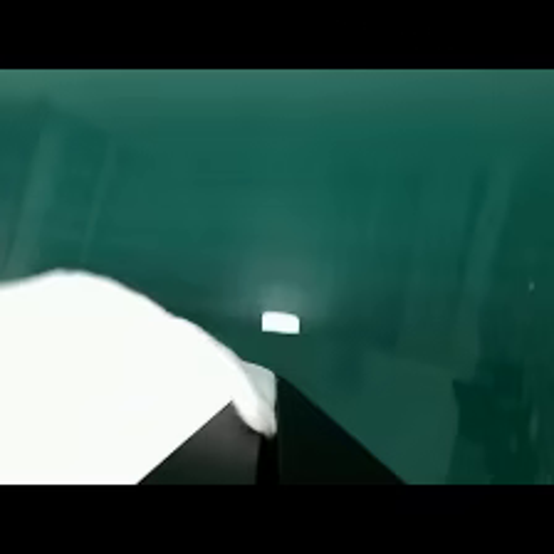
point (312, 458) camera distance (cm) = 11.6
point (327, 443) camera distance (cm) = 12.2
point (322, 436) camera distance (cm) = 12.5
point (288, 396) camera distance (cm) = 15.1
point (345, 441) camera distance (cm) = 12.1
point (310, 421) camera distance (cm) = 13.4
